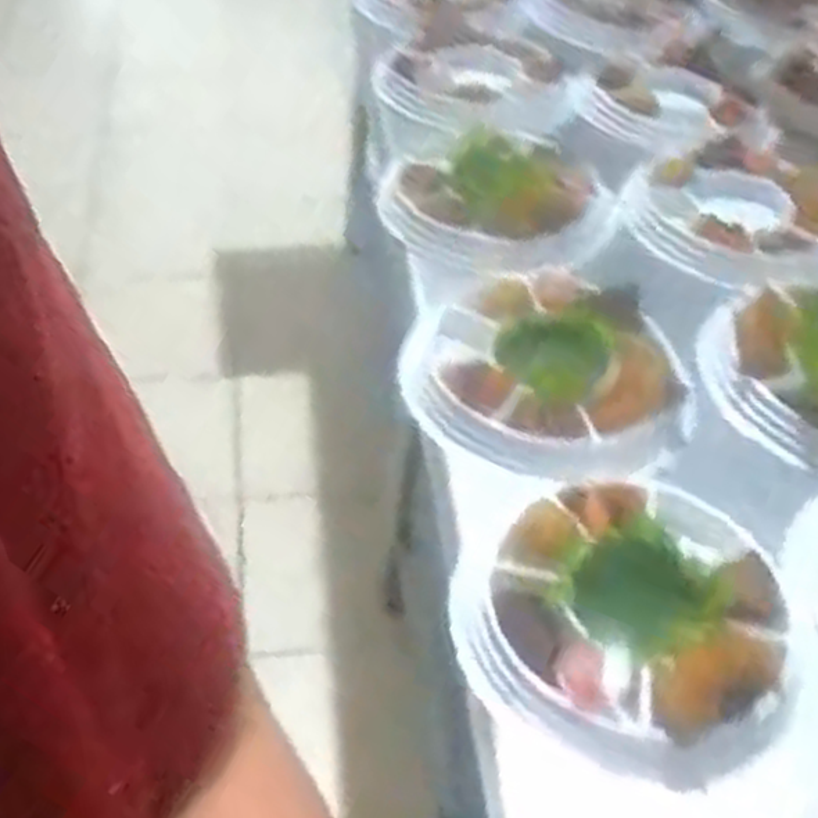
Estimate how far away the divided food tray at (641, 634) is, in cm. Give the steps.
Endpoints: (456, 632), (788, 632)
Physical size ≈ 21.4 cm
Size in pixels = 788 − 456 = 332 px
Focal length ≈ 1100 px
Depth = focal length × physical size ÷ size in pixels = 1100 × 21.4 ÷ 332 = 70.9 cm
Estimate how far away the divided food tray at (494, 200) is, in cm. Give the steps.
Endpoints: (377, 215), (610, 193)
Physical size ≈ 22.9 cm
Size in pixels = √((610 − 377)² + (215 − 193)²) = 234 px
Depth = focal length × physical size ÷ size in pixels = 1100 × 22.9 ÷ 234 = 107.6 cm
